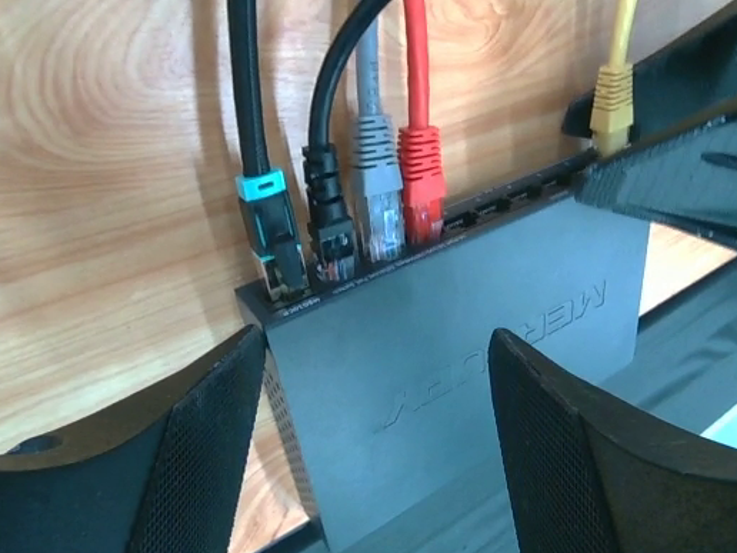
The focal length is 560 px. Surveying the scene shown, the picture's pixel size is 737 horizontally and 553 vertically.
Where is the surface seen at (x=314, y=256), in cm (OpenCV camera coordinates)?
(-1.6, -0.6, 17.2)

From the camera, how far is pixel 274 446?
195 millimetres

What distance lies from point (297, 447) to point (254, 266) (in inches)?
2.22

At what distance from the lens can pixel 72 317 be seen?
0.481ft

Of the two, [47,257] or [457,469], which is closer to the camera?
[47,257]

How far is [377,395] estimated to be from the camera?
0.176 meters

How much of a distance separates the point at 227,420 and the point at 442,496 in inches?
6.48

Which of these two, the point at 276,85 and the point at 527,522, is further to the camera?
the point at 276,85

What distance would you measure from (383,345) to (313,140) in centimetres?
6.4

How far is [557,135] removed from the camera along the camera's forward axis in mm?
213

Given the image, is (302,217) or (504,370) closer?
(504,370)

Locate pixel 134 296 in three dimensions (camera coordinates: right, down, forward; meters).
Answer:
(-0.064, 0.005, 0.153)

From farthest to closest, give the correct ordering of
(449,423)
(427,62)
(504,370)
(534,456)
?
1. (449,423)
2. (427,62)
3. (504,370)
4. (534,456)

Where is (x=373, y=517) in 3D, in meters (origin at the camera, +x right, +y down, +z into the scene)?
(0.002, 0.084, 0.194)

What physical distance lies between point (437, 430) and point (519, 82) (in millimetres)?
126

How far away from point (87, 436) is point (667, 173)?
0.156 meters

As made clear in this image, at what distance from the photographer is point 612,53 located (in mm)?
189

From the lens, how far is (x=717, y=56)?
0.616ft

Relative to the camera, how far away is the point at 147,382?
0.163 metres

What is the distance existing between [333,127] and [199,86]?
0.040 m

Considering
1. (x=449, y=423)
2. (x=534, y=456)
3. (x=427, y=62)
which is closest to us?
(x=534, y=456)

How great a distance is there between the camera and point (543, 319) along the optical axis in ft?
0.671

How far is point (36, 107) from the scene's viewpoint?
0.415 ft
